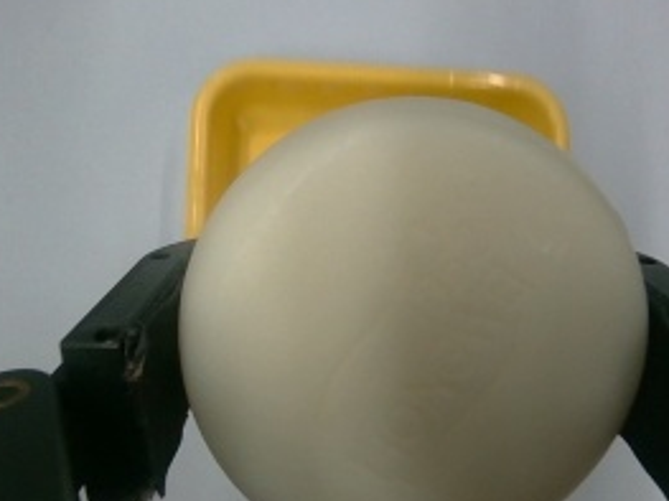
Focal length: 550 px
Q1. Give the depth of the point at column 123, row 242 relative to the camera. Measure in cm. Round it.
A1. ~21cm

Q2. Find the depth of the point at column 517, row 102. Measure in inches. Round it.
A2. ~8in

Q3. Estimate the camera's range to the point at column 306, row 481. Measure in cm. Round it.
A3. ~6cm

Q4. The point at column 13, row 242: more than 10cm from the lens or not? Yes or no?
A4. yes

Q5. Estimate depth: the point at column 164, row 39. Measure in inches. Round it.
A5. ~9in

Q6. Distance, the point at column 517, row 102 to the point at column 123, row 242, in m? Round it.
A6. ~0.15m

